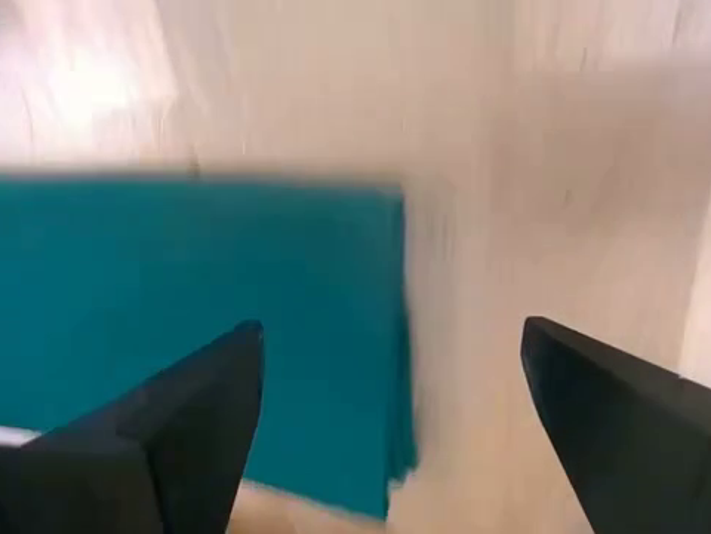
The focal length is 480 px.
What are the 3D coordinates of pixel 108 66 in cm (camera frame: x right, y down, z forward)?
(-7.7, -6.2, 14.6)

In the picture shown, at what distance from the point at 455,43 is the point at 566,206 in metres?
0.051

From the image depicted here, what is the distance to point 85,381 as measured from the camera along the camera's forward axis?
0.676ft

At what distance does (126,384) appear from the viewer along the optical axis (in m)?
0.199

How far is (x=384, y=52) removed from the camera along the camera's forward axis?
0.123 meters

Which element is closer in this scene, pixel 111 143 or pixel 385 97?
pixel 385 97

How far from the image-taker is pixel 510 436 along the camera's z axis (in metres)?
0.164

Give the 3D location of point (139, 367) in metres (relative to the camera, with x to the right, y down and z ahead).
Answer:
(-0.088, 0.041, 0.193)

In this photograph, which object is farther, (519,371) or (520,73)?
(519,371)

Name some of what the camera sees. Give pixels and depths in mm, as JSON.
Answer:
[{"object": "napkin", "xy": [147, 318], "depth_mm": 181}]

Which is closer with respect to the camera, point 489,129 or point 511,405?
point 489,129

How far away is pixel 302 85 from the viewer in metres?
0.132

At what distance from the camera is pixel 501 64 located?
117 mm

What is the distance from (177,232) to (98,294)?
49mm

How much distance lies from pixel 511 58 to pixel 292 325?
4.13 inches

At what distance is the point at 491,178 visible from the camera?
0.424 ft

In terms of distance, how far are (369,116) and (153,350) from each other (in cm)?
12.6

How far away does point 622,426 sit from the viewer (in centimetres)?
7.5
